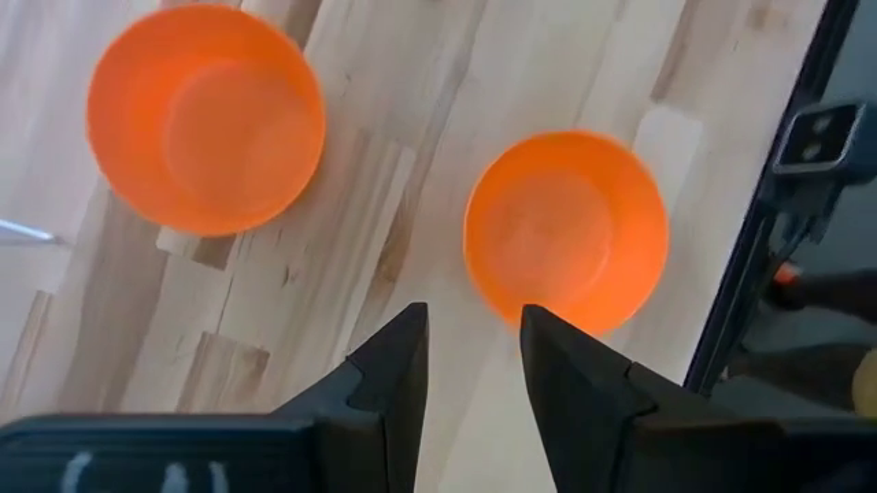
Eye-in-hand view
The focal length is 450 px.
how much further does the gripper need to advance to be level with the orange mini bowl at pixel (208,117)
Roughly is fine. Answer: roughly 0.18m
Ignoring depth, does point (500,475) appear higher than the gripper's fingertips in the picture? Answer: no
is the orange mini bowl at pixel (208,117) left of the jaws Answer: yes
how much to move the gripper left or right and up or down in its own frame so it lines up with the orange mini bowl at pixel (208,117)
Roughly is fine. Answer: left by 0.15m, then up by 0.04m
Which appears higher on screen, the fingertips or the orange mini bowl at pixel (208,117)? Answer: the orange mini bowl at pixel (208,117)
